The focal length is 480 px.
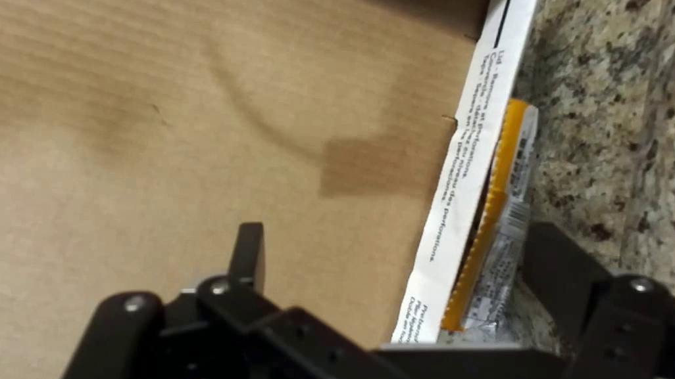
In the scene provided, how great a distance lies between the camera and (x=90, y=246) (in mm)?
225

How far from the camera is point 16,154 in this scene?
0.214 m

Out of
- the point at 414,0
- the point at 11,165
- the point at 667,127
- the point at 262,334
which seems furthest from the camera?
the point at 414,0

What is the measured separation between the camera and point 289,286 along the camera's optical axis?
0.250m

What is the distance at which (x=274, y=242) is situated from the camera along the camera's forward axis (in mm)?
246

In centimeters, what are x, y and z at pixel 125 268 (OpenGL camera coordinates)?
(-10.4, -3.9, -22.9)

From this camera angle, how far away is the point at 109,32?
22.0 cm

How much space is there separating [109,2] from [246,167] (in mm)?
99

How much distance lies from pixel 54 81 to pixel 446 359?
0.211 m

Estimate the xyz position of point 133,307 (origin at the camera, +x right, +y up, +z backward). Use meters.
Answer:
(-0.044, -0.025, -0.101)

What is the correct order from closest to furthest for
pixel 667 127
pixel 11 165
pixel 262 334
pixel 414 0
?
pixel 262 334 < pixel 667 127 < pixel 11 165 < pixel 414 0

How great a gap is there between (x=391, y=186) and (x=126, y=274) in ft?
0.465

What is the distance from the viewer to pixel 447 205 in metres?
0.247

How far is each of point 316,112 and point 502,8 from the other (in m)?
0.108

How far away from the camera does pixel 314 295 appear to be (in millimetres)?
253

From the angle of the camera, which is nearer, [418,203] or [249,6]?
[249,6]

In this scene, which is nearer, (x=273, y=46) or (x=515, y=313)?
(x=273, y=46)

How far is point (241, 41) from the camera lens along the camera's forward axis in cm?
23.5

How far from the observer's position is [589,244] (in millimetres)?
223

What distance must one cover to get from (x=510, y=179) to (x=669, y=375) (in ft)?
0.378

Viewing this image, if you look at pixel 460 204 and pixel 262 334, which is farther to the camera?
pixel 460 204

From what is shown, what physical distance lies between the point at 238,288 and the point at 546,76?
22.2cm

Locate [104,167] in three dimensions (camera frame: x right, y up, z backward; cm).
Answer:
(-11.1, 1.1, -22.4)
